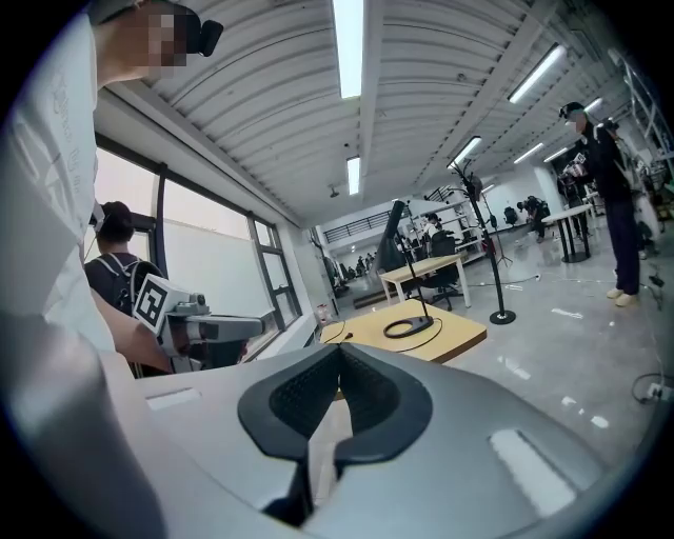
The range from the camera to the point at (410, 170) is 337.2 cm.
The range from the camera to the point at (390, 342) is 55.2 cm.
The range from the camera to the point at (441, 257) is 223.7 cm.
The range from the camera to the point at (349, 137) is 195.6 cm.
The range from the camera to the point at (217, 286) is 151.3 cm.
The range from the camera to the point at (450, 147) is 238.7 cm.
